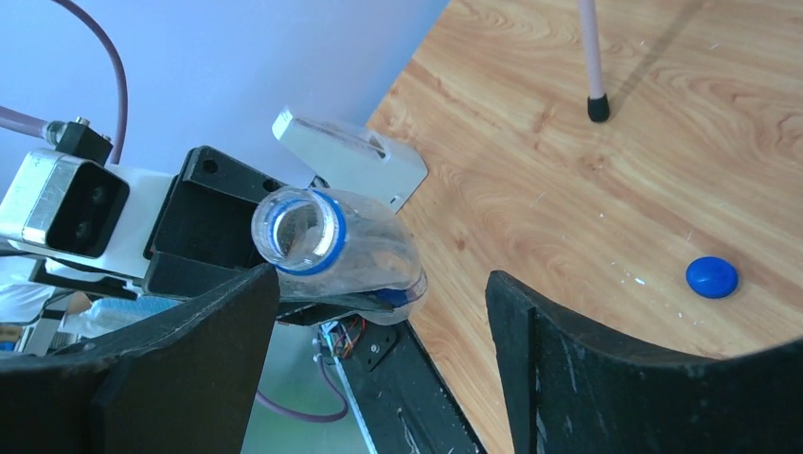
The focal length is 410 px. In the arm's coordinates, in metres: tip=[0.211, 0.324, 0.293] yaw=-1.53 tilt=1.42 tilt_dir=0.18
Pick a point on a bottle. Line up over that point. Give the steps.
Bottle: at (332, 238)
Where the gripper would land: (381, 273)
Gap right in the picture: about 0.003 m
Gap up in the picture: about 0.004 m
Picture right, in the arm's axes = (cos(yaw), sin(yaw)) = (cos(-1.53), sin(-1.53)) = (0.041, -0.999)
Picture up, in the arm's axes = (-sin(yaw), cos(yaw)) = (0.999, 0.041)
Move = gap right * picture right + gap up * picture up = 0.003 * (0.041, -0.999) + 0.004 * (0.999, 0.041) = (0.004, -0.003) m
New position = tip + move = (0.211, 0.324) + (0.004, -0.003) = (0.215, 0.321) m
Distance to move = sqrt(0.004^2 + (-0.003)^2) = 0.005 m
Lined up before moving (within 0.02 m)? 0.005 < 0.02, so yes
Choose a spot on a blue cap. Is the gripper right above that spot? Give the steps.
Blue cap: at (712, 276)
Where the gripper would land: (381, 273)
Gap right in the picture: about 0.075 m
Gap up in the picture: about 0.049 m
Picture right, in the arm's axes = (cos(yaw), sin(yaw)) = (cos(-1.53), sin(-1.53)) = (0.041, -0.999)
Picture up, in the arm's axes = (-sin(yaw), cos(yaw)) = (0.999, 0.041)
Move = gap right * picture right + gap up * picture up = 0.075 * (0.041, -0.999) + 0.049 * (0.999, 0.041) = (0.052, -0.073) m
New position = tip + move = (0.211, 0.324) + (0.052, -0.073) = (0.263, 0.251) m
Distance to move = sqrt(0.052^2 + (-0.073)^2) = 0.090 m
Lined up (within 0.02 m)? 0.090 >= 0.02, so no
